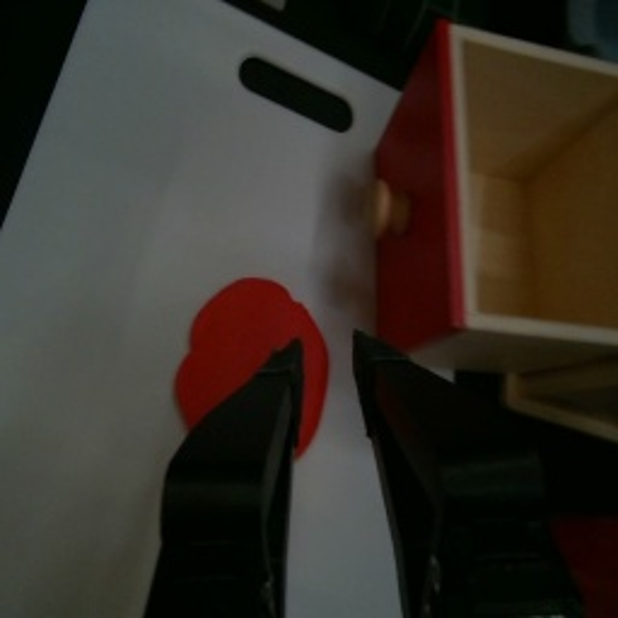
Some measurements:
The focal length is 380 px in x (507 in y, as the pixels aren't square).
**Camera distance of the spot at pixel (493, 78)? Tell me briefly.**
I'd say 210 millimetres.

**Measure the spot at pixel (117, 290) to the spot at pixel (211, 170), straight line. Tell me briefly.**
Roughly 78 millimetres in a straight line.

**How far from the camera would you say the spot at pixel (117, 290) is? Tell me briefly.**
It's roughly 205 millimetres from the lens.

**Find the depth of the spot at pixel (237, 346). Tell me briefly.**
Roughly 208 millimetres from the viewpoint.

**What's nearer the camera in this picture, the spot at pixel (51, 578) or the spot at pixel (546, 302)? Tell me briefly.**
The spot at pixel (51, 578), by the look of it.

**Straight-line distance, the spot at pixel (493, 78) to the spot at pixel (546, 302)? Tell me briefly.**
Around 119 millimetres, point to point.

